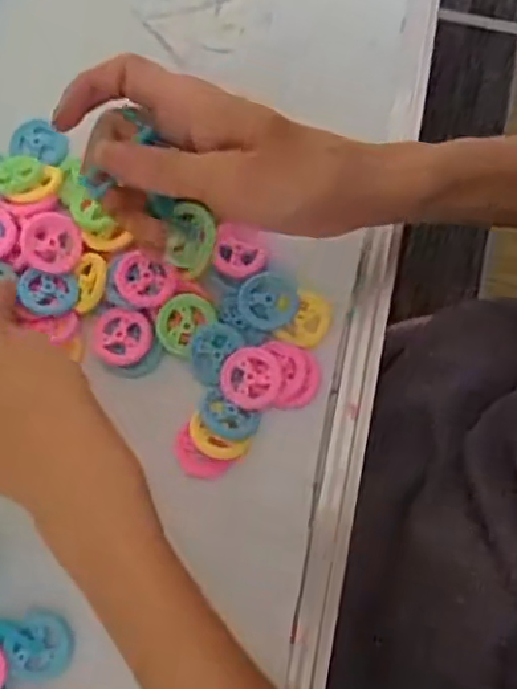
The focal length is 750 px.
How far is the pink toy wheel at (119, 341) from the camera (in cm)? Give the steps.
Endpoints: (92, 338), (155, 338)
Physical size ~ 3.1 cm
Size in the image = 155 - 92 = 63 px
Depth = focal length * physical size / size in the image = 750 * 3.1 / 63 = 36.9 cm
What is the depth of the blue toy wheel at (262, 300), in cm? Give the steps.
Endpoints: (234, 300), (299, 300)
Physical size ~ 3.3 cm
Size in the image = 299 - 234 = 65 px
Depth = focal length * physical size / size in the image = 750 * 3.3 / 65 = 38.1 cm
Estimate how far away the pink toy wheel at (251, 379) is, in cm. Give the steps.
Endpoints: (219, 379), (285, 379)
Physical size ~ 3.2 cm
Size in the image = 285 - 219 = 66 px
Depth = focal length * physical size / size in the image = 750 * 3.2 / 66 = 36.4 cm
